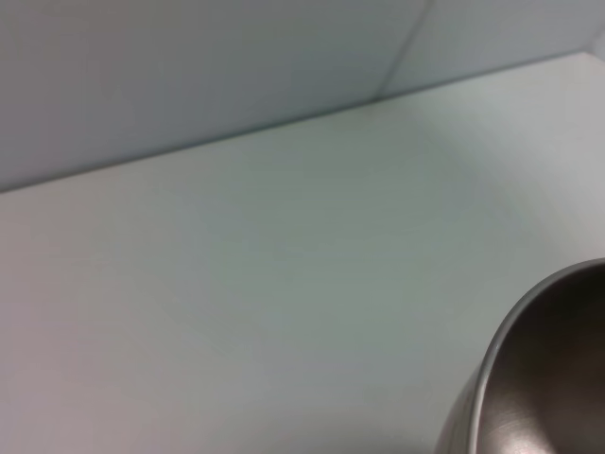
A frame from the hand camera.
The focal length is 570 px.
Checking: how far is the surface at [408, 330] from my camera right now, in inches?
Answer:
approx. 13.5 in
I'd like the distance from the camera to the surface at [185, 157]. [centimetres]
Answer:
approx. 37.4 cm
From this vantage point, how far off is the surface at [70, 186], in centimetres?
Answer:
approx. 33.0 cm
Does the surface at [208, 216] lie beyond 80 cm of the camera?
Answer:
no
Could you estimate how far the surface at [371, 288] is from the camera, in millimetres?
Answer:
approx. 354 mm
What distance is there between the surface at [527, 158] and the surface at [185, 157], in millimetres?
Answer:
approx. 304 mm
